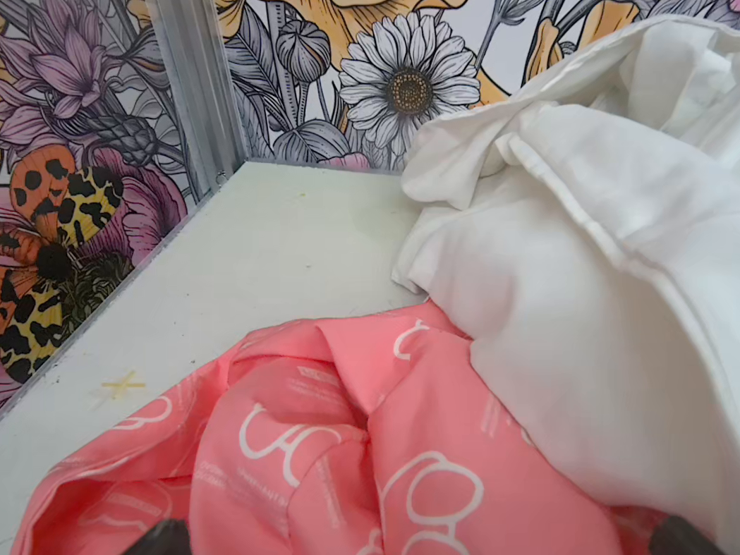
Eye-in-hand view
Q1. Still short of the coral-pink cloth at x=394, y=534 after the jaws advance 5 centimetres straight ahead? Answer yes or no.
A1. no

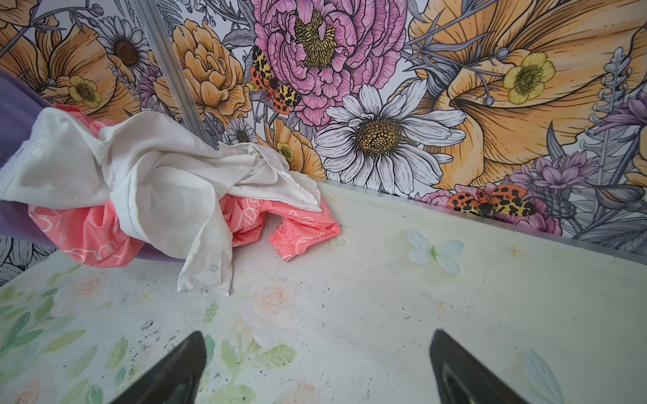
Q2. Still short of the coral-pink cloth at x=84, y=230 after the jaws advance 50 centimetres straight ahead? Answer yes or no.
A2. no

